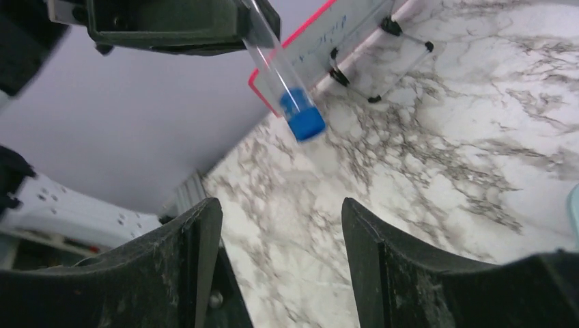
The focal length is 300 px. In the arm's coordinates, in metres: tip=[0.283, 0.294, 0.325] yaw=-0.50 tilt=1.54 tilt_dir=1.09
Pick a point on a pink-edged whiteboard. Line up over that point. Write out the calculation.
Pink-edged whiteboard: at (339, 24)
Going straight down, the gripper lands at: (424, 314)
Offset right in the picture: about 0.019 m (measured in the arm's xy plane; from this camera angle, the point appears left of the landing spot)
Offset up in the picture: about 0.364 m
Picture right, in the arm's axes = (cos(yaw), sin(yaw)) = (cos(-0.50), sin(-0.50)) = (0.878, -0.479)
Picture up, in the arm's axes = (-sin(yaw), cos(yaw)) = (0.479, 0.878)
Move = offset right * picture right + offset up * picture up = 0.019 * (0.878, -0.479) + 0.364 * (0.479, 0.878) = (0.191, 0.310) m
Target = tip + move = (0.283, 0.294) + (0.191, 0.310) = (0.474, 0.604) m
Length of the move = sqrt(0.191^2 + 0.310^2) = 0.364 m
Lined up before the move (within 0.02 m)? 0.364 >= 0.02, so no
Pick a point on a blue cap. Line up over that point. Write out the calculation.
Blue cap: at (304, 119)
Going straight down, the gripper lands at: (424, 314)
Offset right in the picture: about 0.039 m (measured in the arm's xy plane; from this camera angle, the point appears left of the landing spot)
Offset up in the picture: about 0.001 m
Picture right, in the arm's axes = (cos(yaw), sin(yaw)) = (cos(-0.50), sin(-0.50)) = (0.878, -0.479)
Picture up, in the arm's axes = (-sin(yaw), cos(yaw)) = (0.479, 0.878)
Move = offset right * picture right + offset up * picture up = 0.039 * (0.878, -0.479) + 0.001 * (0.479, 0.878) = (0.035, -0.018) m
Target = tip + move = (0.283, 0.294) + (0.035, -0.018) = (0.318, 0.276) m
Length of the move = sqrt(0.035^2 + (-0.018)^2) = 0.039 m
Lined up before the move (within 0.02 m)? 0.039 >= 0.02, so no
